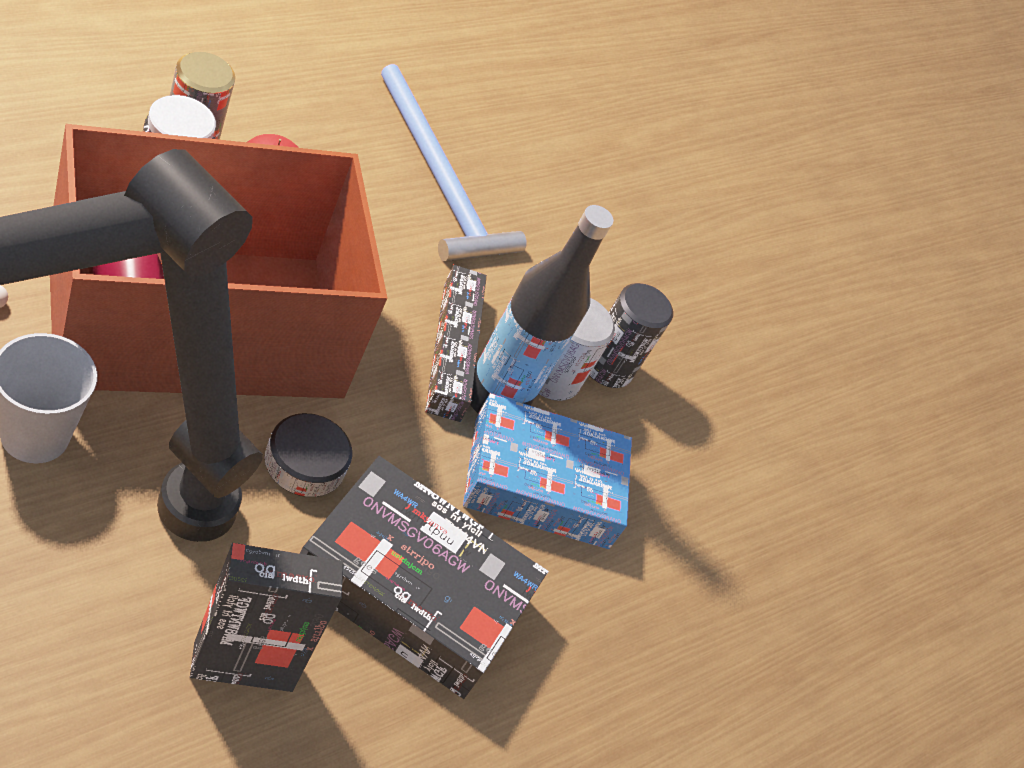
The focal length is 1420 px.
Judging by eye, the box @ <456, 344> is 158 cm from the camera.
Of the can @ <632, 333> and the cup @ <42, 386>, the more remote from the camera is the can.
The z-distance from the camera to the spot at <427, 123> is 181 cm.
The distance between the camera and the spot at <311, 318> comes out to 141 cm.
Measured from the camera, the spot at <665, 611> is 151 cm away.
